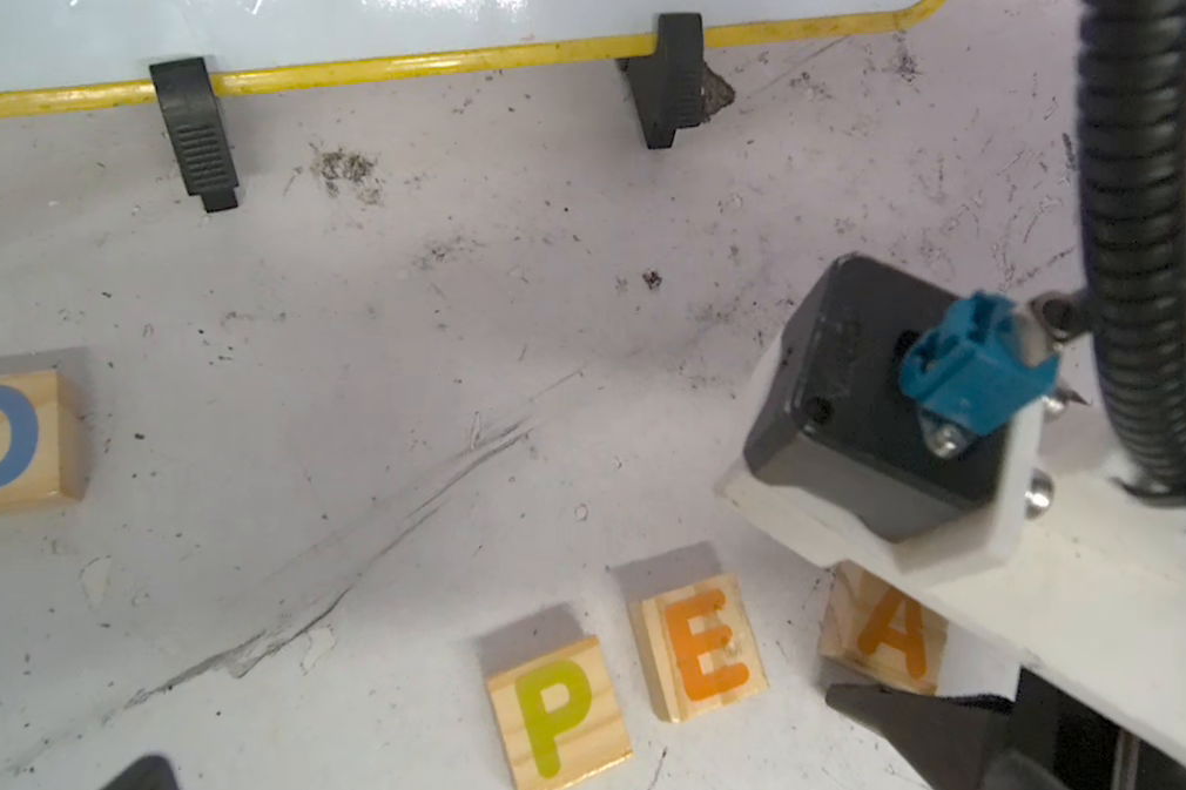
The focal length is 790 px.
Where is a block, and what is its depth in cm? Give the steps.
Location: (559, 721)
Opposite edges: (503, 738), (617, 703)
Span in the image = sqrt((617 - 503)**2 + (738 - 703)**2) = 119 px
Actual span ~ 3.0 cm
Distance from the camera = focal length * actual span / span in the image = 790 * 3.0 / 119 = 19.9 cm
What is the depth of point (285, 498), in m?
0.212
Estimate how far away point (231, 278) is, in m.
0.224
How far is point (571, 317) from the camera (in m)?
0.244
